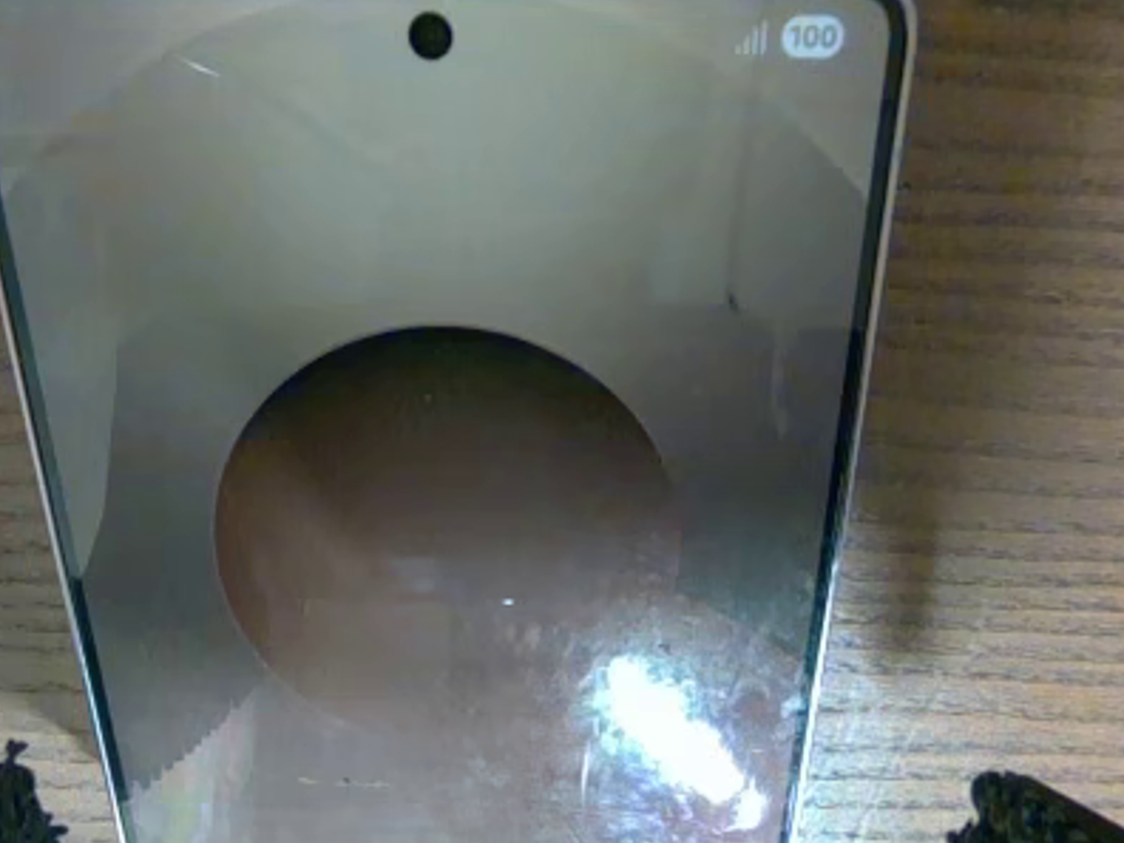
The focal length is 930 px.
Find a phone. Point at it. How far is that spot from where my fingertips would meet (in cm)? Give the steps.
Where the fingertips would meet: at (523, 825), depth ≈ 9.5 cm
Phone: at (441, 242), depth ≈ 8.2 cm
Forward = object depth - fingertip depth = 8.2 - 9.5 = -1.3 cm
Right of the fingertips ≈ -0.7 cm
Down from the fingertips ≈ -5.6 cm
Straight-line distance = √(forward² + right² + down²) = √((-1.3)² + (-0.7)² + (-5.6)²) = 5.8 cm
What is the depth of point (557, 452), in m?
0.090
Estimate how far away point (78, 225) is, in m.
0.080
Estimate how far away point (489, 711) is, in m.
0.103
